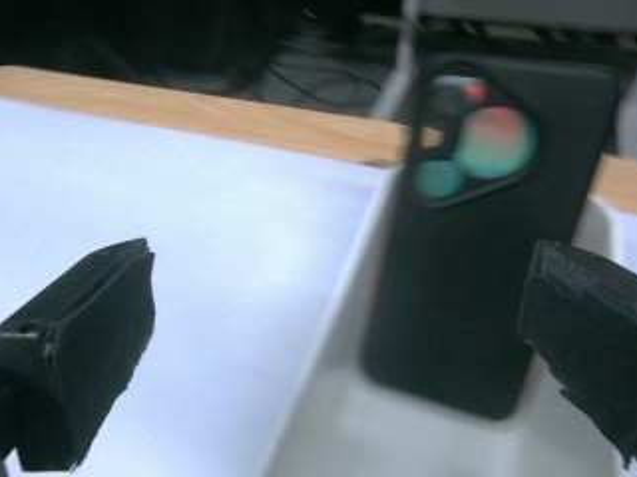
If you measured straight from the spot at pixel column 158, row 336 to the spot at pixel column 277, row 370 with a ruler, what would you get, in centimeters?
Just about 7.7 centimeters.
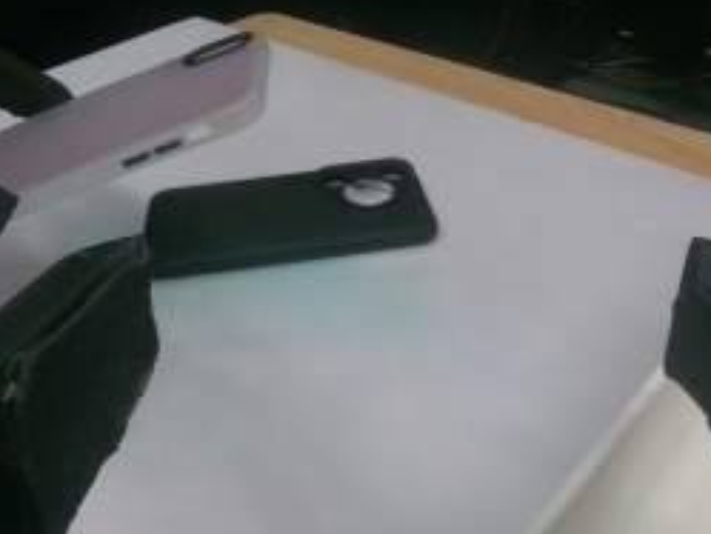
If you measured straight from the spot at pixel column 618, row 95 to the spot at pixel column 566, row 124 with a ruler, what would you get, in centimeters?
Just about 150.2 centimeters.
